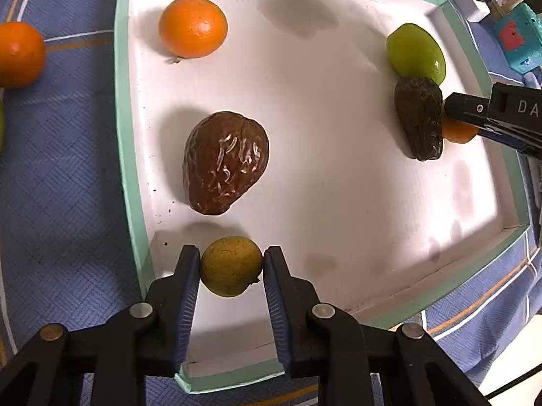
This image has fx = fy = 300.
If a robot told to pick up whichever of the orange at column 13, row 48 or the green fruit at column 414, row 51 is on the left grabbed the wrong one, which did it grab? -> the green fruit
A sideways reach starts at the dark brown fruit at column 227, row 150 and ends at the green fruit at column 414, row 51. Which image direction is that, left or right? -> right
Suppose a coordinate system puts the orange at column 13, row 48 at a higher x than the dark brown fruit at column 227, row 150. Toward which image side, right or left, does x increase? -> left
